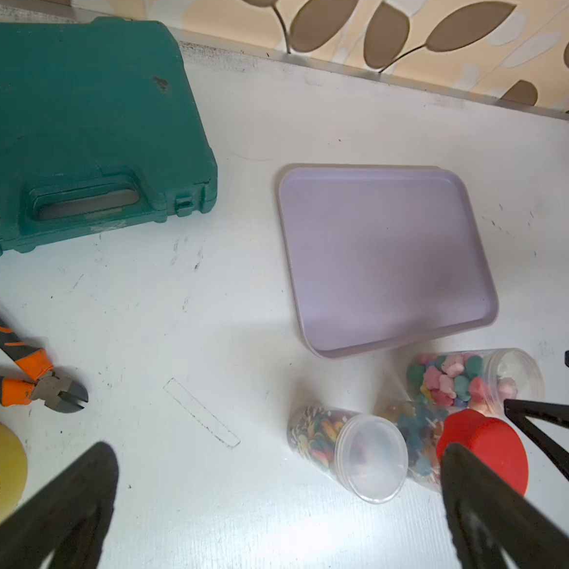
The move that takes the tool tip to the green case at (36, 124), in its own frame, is 20.5 cm left, 7.1 cm up and 23.6 cm forward.
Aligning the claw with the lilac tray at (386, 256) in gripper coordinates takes 14.0 cm right and 8.3 cm down.
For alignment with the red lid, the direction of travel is right.
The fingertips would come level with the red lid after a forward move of 11.6 cm.
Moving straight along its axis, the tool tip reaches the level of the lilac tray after 33.0 cm.
